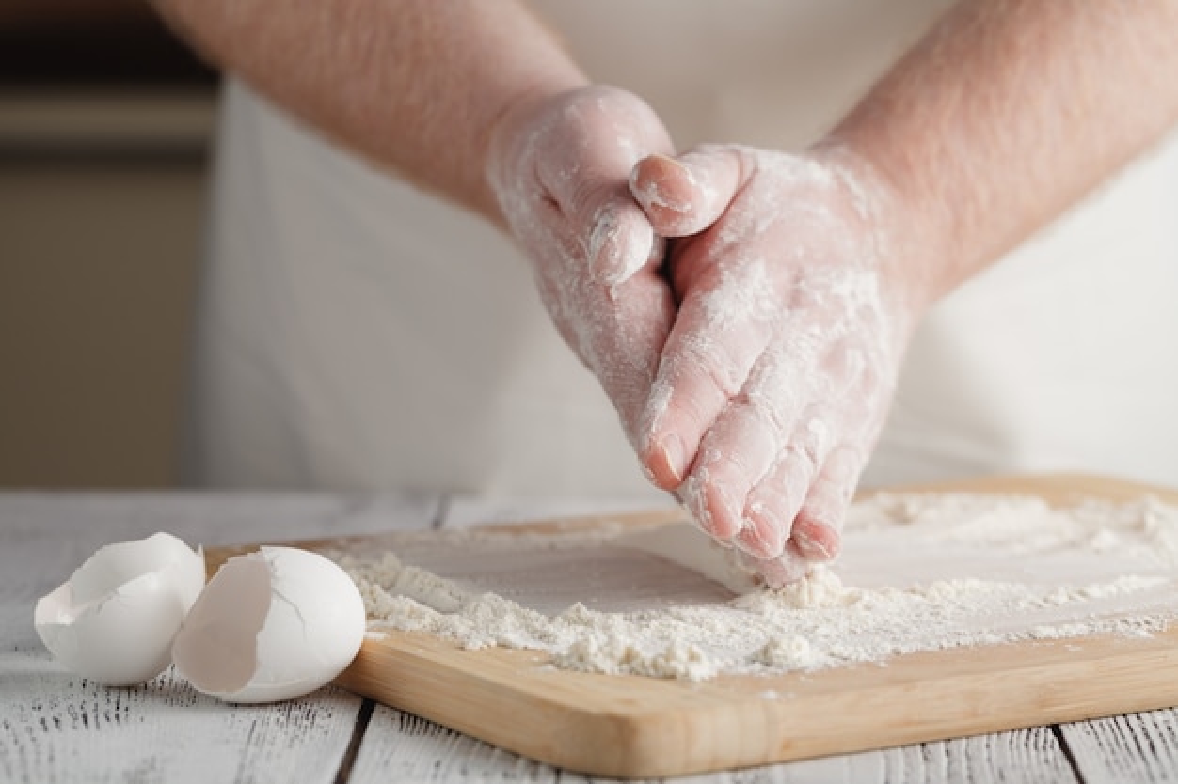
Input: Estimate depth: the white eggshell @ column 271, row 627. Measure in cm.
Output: around 64.0 centimeters
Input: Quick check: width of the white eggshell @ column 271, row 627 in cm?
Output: around 4.0 centimeters
